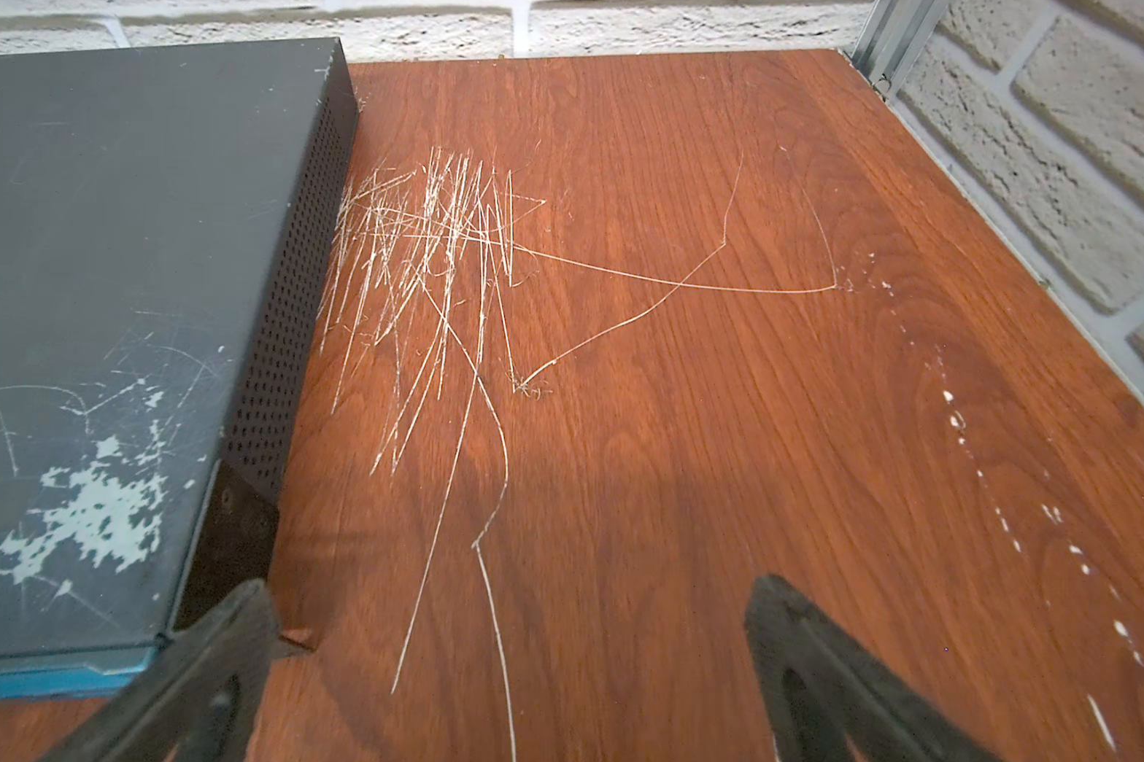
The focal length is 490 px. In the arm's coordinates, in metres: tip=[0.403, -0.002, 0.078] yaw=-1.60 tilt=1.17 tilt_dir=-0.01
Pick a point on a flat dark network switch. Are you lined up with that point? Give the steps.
Flat dark network switch: pixel (31, 280)
Where the gripper would land if lowered vertically: (541, 673)
Gap right in the picture ≈ -0.191 m
Gap up in the picture ≈ 0.110 m
Picture right, in the arm's axes = (cos(yaw), sin(yaw)) = (cos(-1.60), sin(-1.60)) = (-0.029, -1.000)
Picture up, in the arm's axes = (-sin(yaw), cos(yaw)) = (1.000, -0.029)
Move = gap right · picture right + gap up · picture up = -0.191 · (-0.029, -1.000) + 0.110 · (1.000, -0.029) = (0.116, 0.188) m
Goal = tip + move = (0.403, -0.002) + (0.116, 0.188) = (0.519, 0.186) m
Length of the move = √(0.116² + 0.188²) = 0.221 m
Lined up (within 0.02 m)? 0.221 ≥ 0.02, so no
